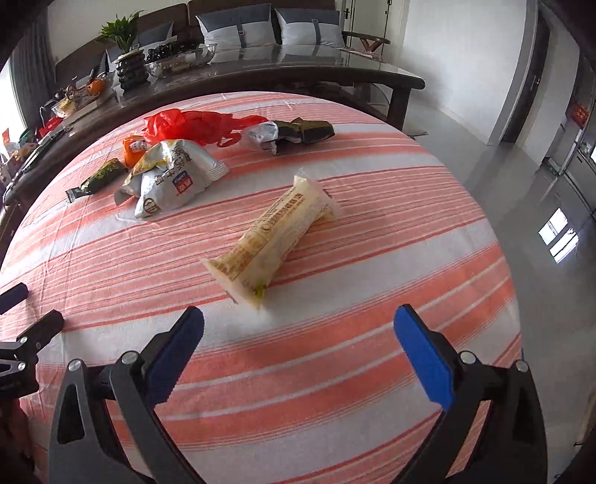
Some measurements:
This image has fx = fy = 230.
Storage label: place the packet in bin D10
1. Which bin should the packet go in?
Bin D10
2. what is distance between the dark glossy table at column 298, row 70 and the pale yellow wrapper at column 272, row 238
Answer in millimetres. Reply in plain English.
As the crow flies, the dark glossy table at column 298, row 70 to the pale yellow wrapper at column 272, row 238 is 468 mm.
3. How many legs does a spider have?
A spider has eight legs.
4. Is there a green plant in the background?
Yes, there is a green plant in the background.
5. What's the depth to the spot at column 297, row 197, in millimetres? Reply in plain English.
The camera sees the spot at column 297, row 197 at a depth of 139 mm.
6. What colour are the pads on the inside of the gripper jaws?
Blue
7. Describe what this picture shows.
A gripper reaches over a table with a striped cloth and several packaged items on it, with a living room in the background.
